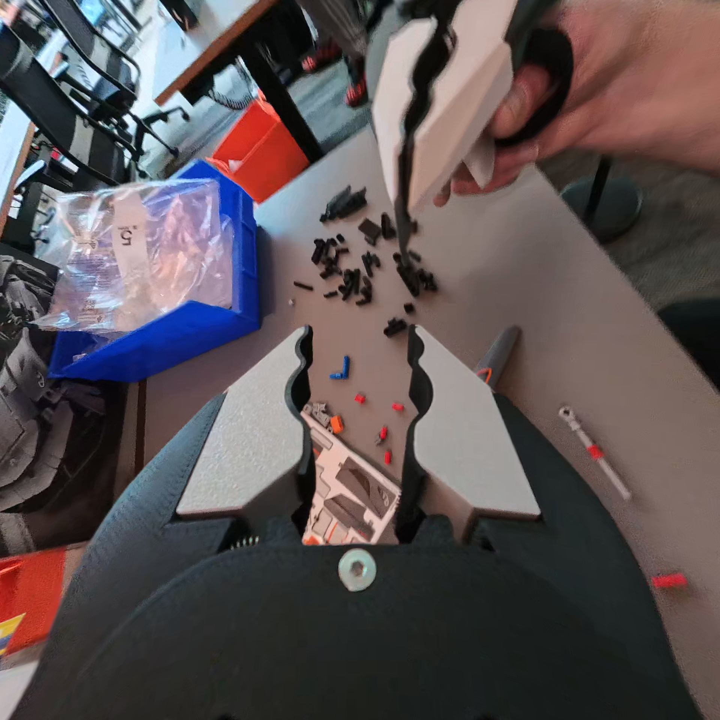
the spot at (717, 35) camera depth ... 0.16 m
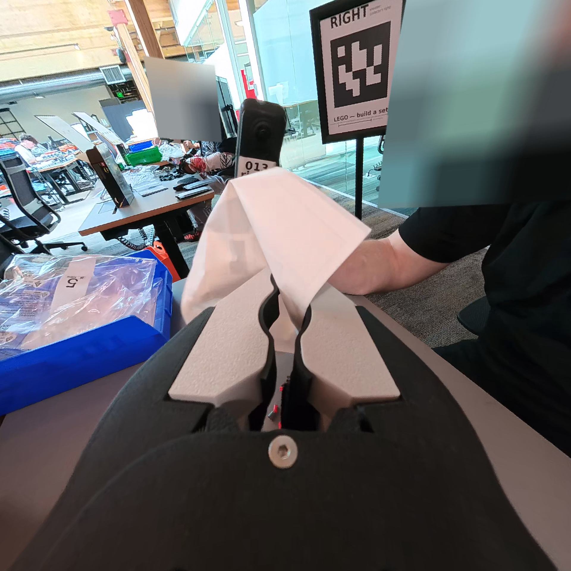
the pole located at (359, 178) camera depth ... 0.86 m
